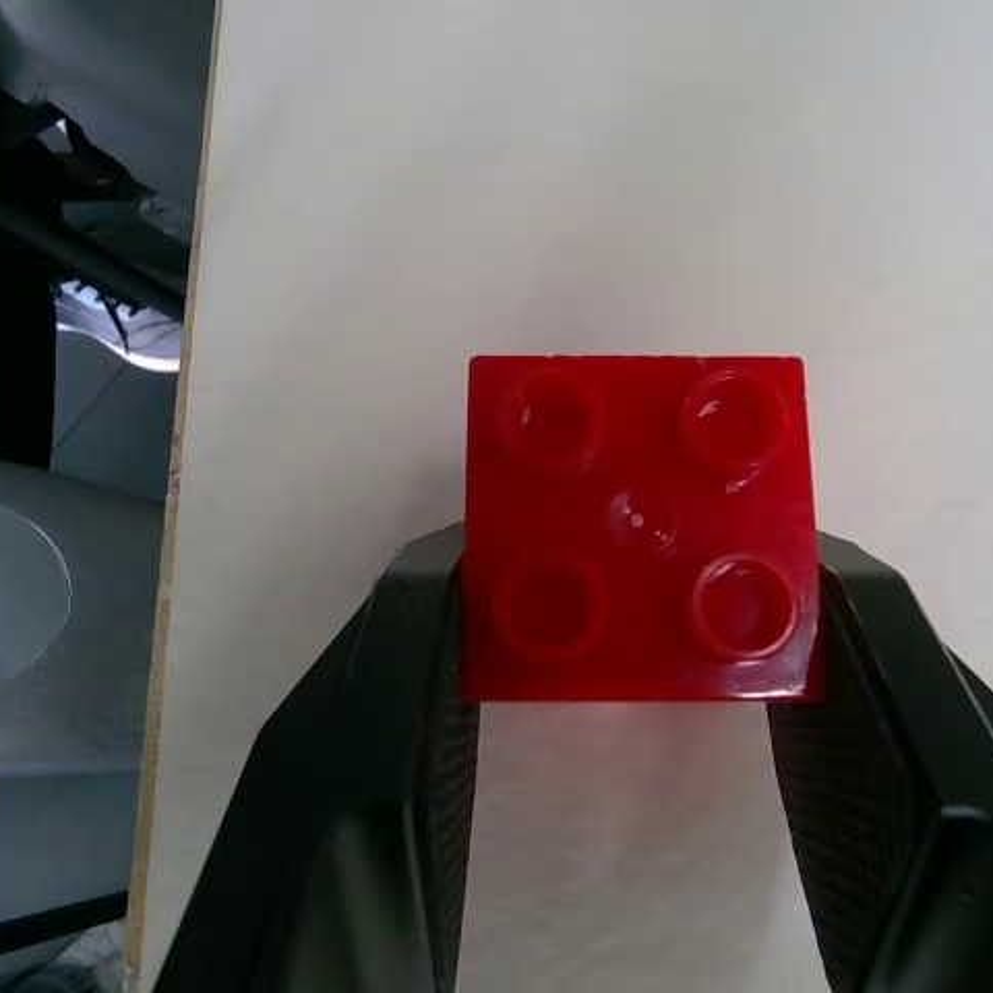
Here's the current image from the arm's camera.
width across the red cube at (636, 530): 3 centimeters
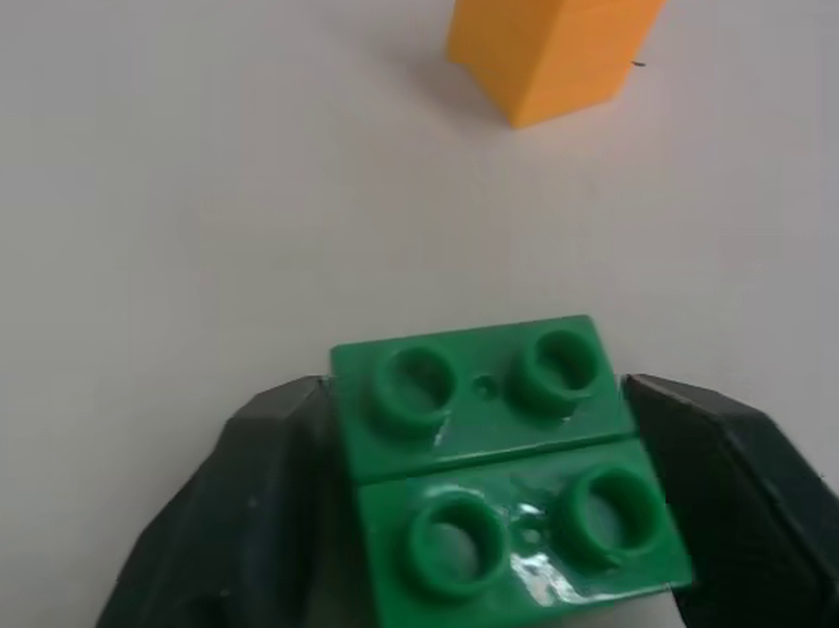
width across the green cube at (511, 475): 2 centimeters
